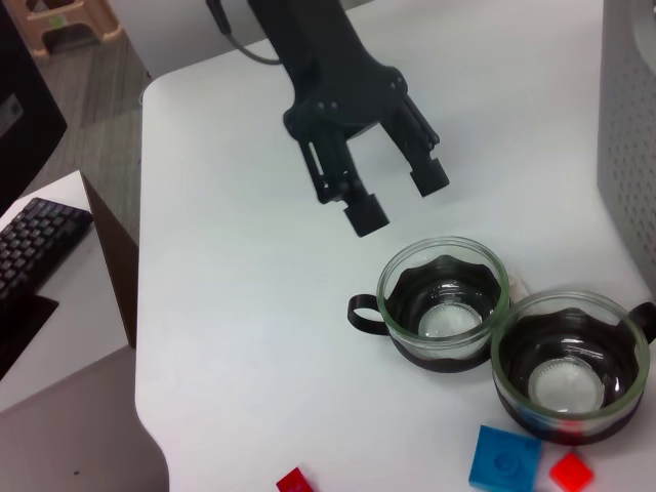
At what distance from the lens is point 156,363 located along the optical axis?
1.437 ft

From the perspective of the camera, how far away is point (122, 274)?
0.859m

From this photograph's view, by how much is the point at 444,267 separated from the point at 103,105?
6.683ft

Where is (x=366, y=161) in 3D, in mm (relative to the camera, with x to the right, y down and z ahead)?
(26, -72, 506)

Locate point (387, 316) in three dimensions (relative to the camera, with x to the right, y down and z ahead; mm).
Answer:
(32, 39, 366)

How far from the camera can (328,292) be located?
435mm

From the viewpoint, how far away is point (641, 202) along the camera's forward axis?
33.9cm

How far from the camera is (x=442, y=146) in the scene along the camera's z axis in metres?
0.493

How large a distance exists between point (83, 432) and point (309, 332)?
0.494 meters

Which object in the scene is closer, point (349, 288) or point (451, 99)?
point (349, 288)

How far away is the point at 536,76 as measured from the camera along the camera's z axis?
1.681 ft

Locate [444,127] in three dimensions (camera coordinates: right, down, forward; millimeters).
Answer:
(89, -99, 506)

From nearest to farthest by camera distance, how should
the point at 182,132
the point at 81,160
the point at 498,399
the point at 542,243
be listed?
1. the point at 498,399
2. the point at 542,243
3. the point at 182,132
4. the point at 81,160

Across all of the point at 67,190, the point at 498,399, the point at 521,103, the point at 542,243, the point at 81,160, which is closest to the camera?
the point at 498,399

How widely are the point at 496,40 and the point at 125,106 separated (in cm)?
181.0

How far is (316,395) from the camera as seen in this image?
38.9 centimetres

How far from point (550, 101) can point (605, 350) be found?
0.231 metres

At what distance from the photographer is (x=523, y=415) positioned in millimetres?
325

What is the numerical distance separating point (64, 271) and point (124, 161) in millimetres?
1183

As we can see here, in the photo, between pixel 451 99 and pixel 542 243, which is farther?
pixel 451 99

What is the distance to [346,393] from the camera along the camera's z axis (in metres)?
0.384

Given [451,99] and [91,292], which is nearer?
[451,99]

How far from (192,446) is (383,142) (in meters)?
0.277
